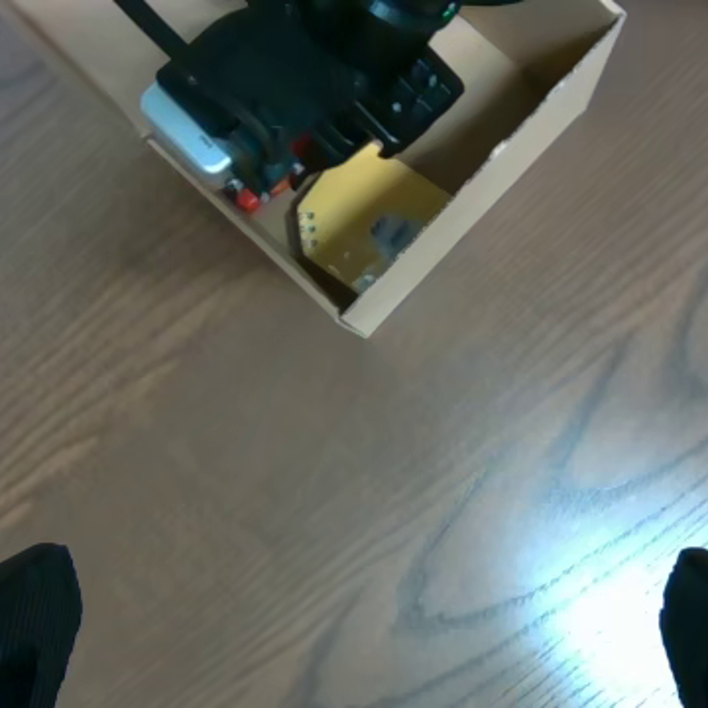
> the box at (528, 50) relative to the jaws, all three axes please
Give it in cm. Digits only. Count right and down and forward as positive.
[9.7, -6.9, 34.5]
